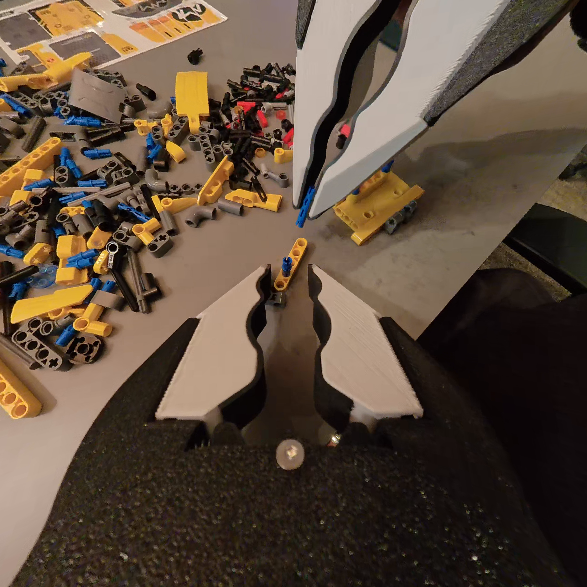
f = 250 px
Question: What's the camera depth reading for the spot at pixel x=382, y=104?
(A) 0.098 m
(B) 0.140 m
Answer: (A)

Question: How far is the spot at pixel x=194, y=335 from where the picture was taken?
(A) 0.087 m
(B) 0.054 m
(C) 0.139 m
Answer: (A)

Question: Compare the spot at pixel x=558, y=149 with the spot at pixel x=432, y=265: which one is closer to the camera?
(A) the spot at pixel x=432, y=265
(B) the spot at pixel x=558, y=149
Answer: (A)

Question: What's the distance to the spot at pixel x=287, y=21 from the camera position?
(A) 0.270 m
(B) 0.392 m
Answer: (A)

